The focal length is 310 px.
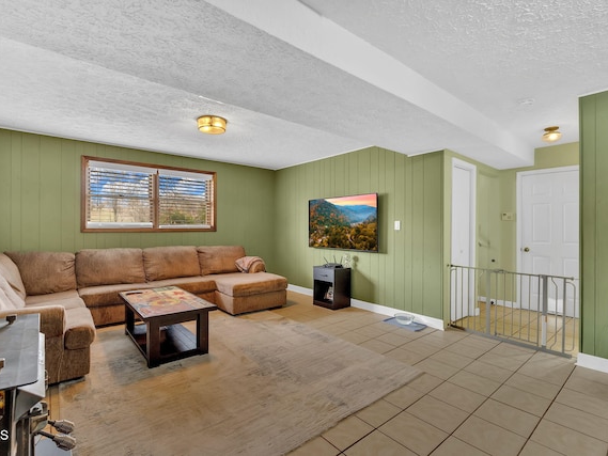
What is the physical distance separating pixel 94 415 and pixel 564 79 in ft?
14.3

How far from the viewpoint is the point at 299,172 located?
5.97 meters

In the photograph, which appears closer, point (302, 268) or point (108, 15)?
point (108, 15)

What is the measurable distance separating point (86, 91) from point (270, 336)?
3056mm

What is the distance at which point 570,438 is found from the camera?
6.35ft

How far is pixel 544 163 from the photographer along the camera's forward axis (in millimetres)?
4676

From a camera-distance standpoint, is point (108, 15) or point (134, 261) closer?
point (108, 15)

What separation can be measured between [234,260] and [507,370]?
406 centimetres

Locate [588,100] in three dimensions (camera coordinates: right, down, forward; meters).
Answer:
(2.57, -1.15, 2.89)

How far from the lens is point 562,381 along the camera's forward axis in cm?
264

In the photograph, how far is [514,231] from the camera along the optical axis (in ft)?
16.4

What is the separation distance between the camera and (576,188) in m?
4.40

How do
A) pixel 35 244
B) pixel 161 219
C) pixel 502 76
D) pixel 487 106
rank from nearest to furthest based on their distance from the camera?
1. pixel 502 76
2. pixel 487 106
3. pixel 35 244
4. pixel 161 219

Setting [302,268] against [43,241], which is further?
[302,268]

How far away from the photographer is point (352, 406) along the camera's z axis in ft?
7.21

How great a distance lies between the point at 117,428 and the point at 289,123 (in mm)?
3183

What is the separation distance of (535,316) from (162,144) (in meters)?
5.96

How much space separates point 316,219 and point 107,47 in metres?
4.13

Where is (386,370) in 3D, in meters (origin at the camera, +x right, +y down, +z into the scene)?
(0.72, 1.25, 2.76)

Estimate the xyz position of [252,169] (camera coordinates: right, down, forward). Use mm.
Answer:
(-1041, -1182, 6178)

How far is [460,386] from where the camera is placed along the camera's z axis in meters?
2.52

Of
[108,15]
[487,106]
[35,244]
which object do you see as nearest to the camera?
[108,15]

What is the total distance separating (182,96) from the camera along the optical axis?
287cm
